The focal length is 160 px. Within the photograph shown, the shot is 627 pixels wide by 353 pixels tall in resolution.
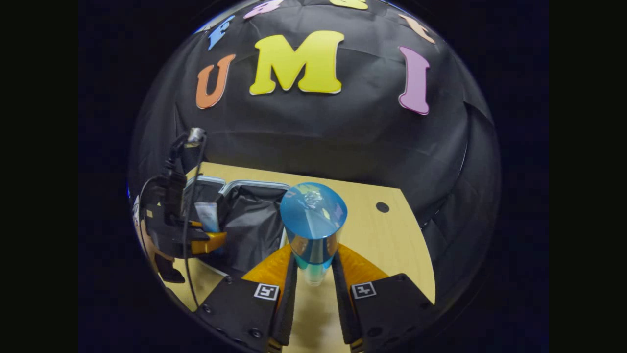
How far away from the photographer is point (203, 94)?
455 mm

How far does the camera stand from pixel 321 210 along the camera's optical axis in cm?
8.2

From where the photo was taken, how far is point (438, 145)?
0.508 meters

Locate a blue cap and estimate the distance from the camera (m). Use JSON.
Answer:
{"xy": [313, 223], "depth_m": 0.078}

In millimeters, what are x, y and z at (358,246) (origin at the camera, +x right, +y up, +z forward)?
(131, -166, 392)

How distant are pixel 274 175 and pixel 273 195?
0.689ft

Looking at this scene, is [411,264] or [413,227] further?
[413,227]

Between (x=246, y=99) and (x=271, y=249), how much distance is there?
0.605 m

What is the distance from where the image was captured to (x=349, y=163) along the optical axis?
2.057ft

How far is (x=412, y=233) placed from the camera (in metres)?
0.432

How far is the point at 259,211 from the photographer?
0.438 m

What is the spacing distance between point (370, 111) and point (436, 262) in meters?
1.094

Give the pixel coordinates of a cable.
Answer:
(190, 200)

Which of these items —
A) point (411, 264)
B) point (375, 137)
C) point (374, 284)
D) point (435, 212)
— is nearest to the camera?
point (374, 284)

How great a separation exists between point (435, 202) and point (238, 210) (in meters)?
0.991

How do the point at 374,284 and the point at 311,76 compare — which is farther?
the point at 311,76

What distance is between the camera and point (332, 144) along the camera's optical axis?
585 mm

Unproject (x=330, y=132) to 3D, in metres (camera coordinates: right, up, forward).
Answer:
(0.078, 0.248, 0.552)

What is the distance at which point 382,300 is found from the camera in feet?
0.174
